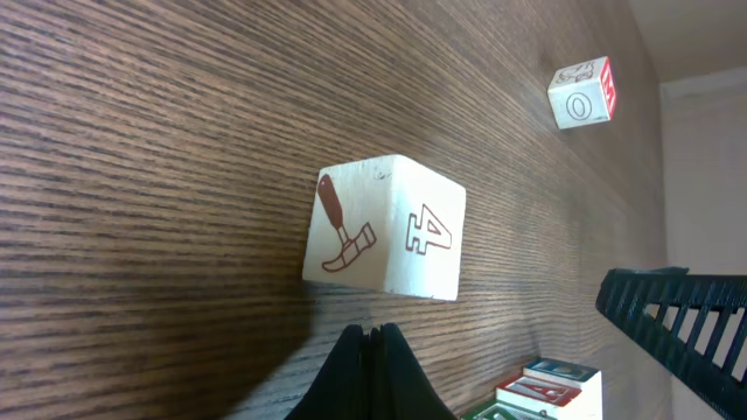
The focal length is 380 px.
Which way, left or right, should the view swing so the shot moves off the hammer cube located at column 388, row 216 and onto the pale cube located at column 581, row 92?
Right.
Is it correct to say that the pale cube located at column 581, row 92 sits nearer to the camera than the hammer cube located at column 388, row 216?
No.
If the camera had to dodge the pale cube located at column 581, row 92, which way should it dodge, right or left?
Left.
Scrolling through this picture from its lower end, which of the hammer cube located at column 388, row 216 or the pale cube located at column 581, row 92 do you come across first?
The hammer cube.
